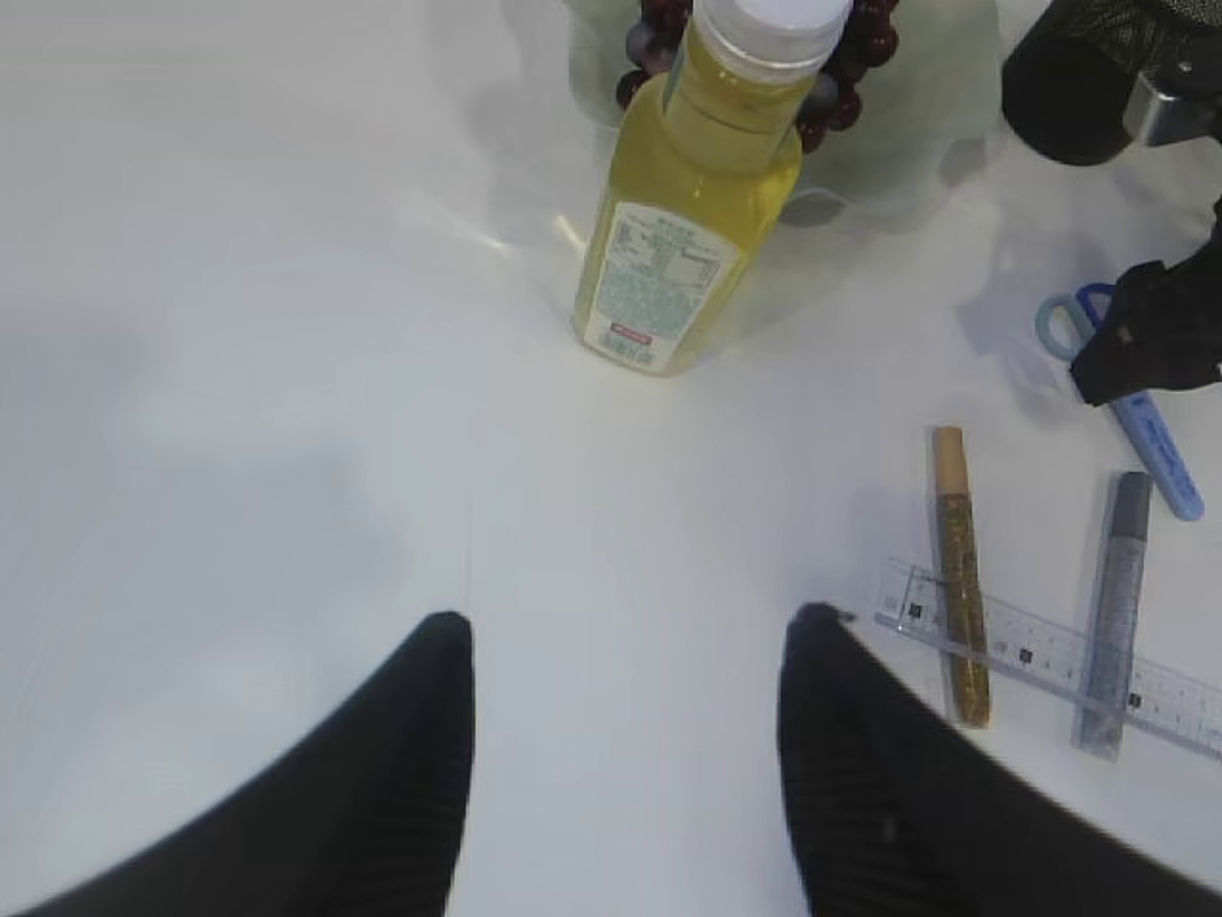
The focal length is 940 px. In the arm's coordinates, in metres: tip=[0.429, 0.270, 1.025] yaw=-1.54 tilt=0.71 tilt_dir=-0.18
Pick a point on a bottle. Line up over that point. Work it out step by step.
Bottle: pixel (707, 163)
Where the gripper would land: (500, 716)
Gap right in the picture ~ 0.047 m
Gap up in the picture ~ 0.163 m
Picture right, in the arm's axes = (cos(yaw), sin(yaw)) = (cos(-1.54), sin(-1.54)) = (0.031, -1.000)
Picture up, in the arm's axes = (-sin(yaw), cos(yaw)) = (1.000, 0.031)
Move = gap right * picture right + gap up * picture up = 0.047 * (0.031, -1.000) + 0.163 * (1.000, 0.031) = (0.164, -0.042) m
New position = tip + move = (0.429, 0.270) + (0.164, -0.042) = (0.593, 0.228) m
Distance to move = sqrt(0.164**2 + (-0.042)**2) = 0.169 m
Lined up before the move (within 0.02 m)? 0.169 >= 0.02, so no
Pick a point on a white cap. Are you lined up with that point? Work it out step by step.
White cap: pixel (766, 39)
Where the gripper would land: (500, 716)
Gap right in the picture ~ 0.049 m
Gap up in the picture ~ 0.167 m
Picture right, in the arm's axes = (cos(yaw), sin(yaw)) = (cos(-1.54), sin(-1.54)) = (0.031, -1.000)
Picture up, in the arm's axes = (-sin(yaw), cos(yaw)) = (1.000, 0.031)
Move = gap right * picture right + gap up * picture up = 0.049 * (0.031, -1.000) + 0.167 * (1.000, 0.031) = (0.169, -0.044) m
New position = tip + move = (0.429, 0.270) + (0.169, -0.044) = (0.598, 0.226) m
Distance to move = sqrt(0.169**2 + (-0.044)**2) = 0.175 m
Lined up (within 0.02 m)? 0.175 >= 0.02, so no
